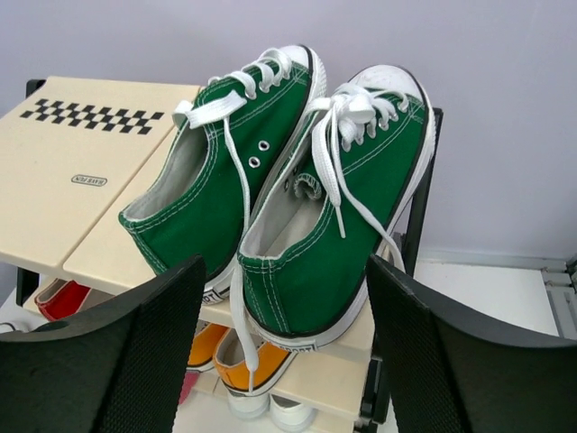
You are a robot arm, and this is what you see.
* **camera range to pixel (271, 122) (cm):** 25.0
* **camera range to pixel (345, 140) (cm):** 19.7
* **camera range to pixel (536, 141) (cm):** 49.1
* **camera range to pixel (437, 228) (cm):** 67.2
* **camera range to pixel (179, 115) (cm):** 23.6
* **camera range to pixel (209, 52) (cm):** 47.9
